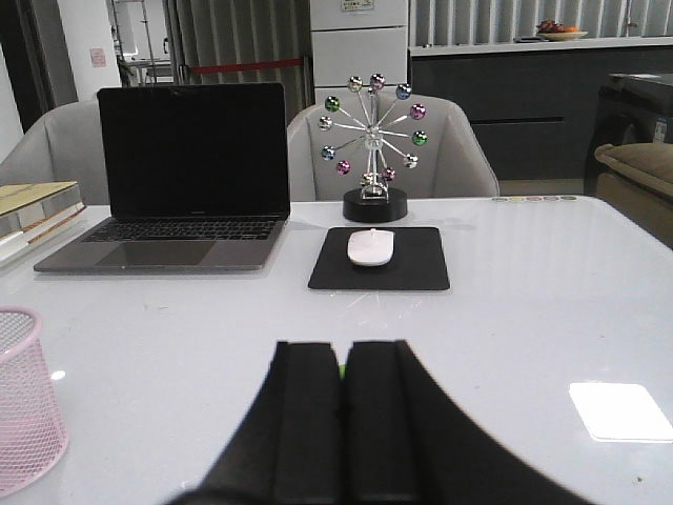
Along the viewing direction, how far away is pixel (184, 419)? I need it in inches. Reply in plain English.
From the viewpoint of this photo, pixel (184, 419) is 15.9 inches away.
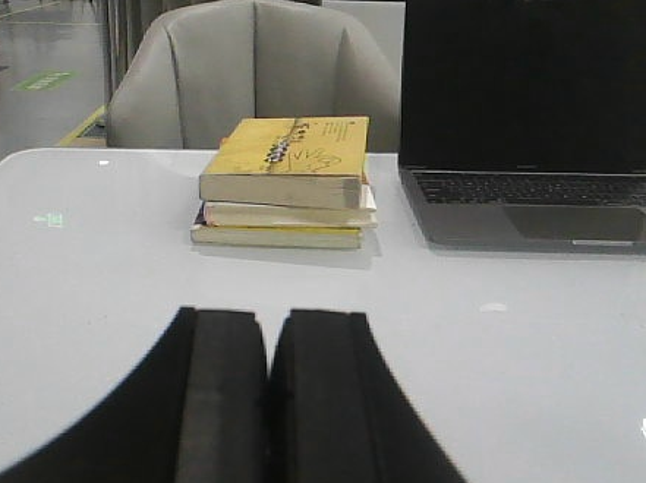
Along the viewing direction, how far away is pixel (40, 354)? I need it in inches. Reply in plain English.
From the viewpoint of this photo, pixel (40, 354) is 18.8 inches away.
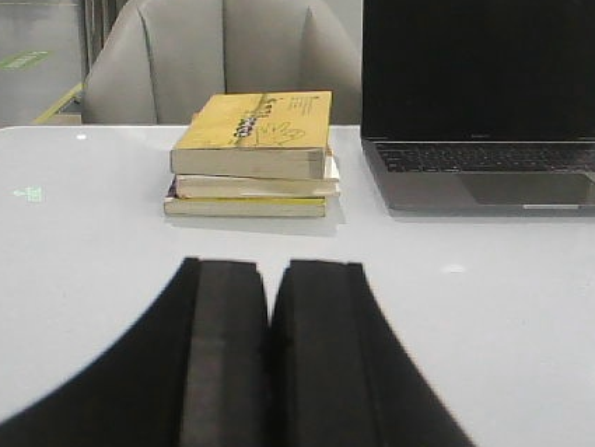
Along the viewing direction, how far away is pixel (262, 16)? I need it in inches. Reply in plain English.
From the viewpoint of this photo, pixel (262, 16) is 46.1 inches away.
